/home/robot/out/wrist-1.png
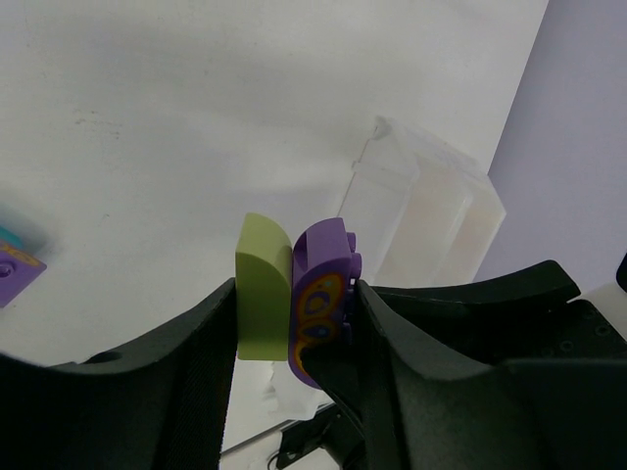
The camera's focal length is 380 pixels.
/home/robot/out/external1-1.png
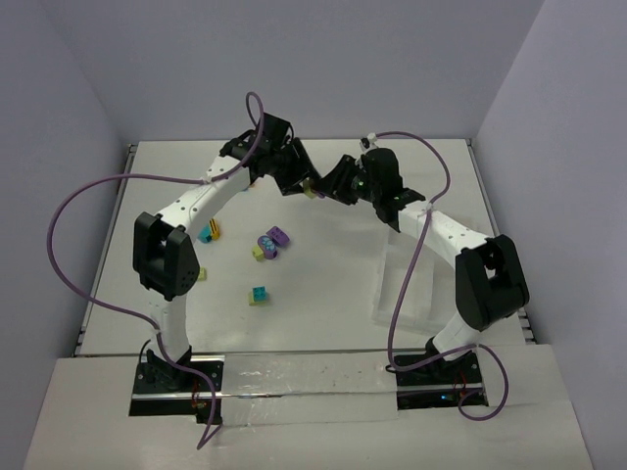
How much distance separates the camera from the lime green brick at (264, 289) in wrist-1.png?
Approximately 13.3 cm.
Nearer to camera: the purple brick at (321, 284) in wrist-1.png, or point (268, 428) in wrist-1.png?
The purple brick at (321, 284) in wrist-1.png.
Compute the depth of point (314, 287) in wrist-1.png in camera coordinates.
Approximately 13.2 cm.
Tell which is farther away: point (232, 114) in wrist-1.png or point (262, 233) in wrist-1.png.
Point (232, 114) in wrist-1.png.
